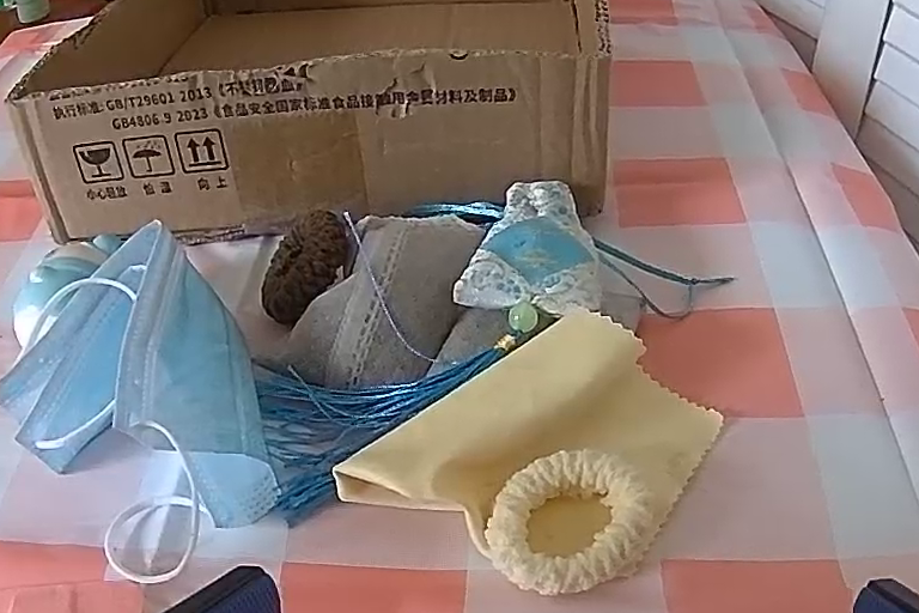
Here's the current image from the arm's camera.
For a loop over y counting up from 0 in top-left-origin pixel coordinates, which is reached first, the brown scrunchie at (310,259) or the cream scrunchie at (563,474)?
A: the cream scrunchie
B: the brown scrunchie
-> B
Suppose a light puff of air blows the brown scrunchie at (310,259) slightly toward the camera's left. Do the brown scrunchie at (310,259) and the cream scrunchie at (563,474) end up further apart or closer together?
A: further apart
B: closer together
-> A
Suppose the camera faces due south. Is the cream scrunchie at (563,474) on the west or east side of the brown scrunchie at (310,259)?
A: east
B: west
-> B
